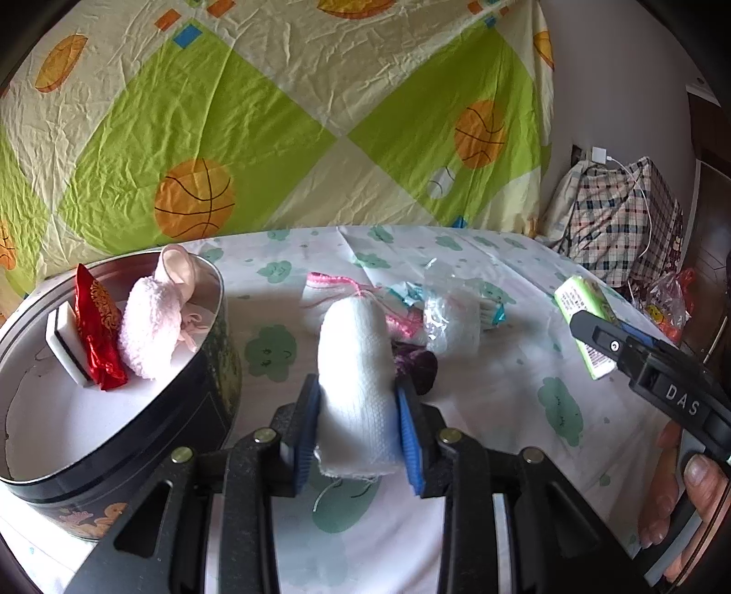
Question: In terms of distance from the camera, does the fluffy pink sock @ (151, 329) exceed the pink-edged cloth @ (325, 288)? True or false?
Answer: false

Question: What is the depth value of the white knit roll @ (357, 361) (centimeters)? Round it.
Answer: The distance between the lens and the white knit roll @ (357, 361) is 11 cm.

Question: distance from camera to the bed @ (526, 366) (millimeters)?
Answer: From where the picture was taken, the bed @ (526, 366) is about 215 mm away.

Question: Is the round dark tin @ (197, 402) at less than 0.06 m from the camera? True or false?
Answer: false

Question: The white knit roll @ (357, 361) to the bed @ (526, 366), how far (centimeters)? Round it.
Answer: Taking depth into account, the white knit roll @ (357, 361) and the bed @ (526, 366) are 19 cm apart.

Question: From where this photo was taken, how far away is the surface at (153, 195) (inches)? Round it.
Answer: The distance from the camera to the surface at (153, 195) is 13 in.

